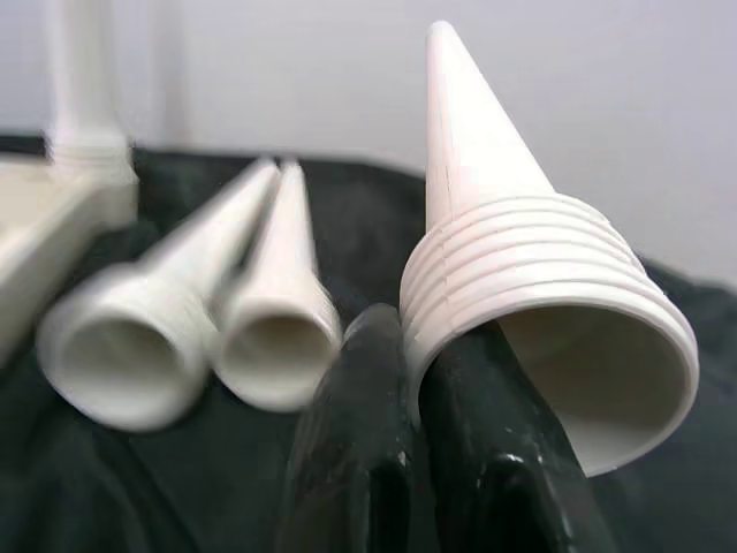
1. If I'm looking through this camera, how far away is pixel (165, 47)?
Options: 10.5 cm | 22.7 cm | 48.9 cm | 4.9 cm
48.9 cm
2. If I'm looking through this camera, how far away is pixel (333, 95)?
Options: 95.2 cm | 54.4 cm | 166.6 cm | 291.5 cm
54.4 cm
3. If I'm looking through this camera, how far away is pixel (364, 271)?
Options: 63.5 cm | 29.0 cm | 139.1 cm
29.0 cm
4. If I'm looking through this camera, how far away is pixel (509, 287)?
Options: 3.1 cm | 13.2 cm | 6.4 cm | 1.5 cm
6.4 cm
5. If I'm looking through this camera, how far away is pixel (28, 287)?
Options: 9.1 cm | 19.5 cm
19.5 cm
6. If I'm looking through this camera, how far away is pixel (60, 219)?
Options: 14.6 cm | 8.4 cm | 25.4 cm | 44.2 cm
25.4 cm
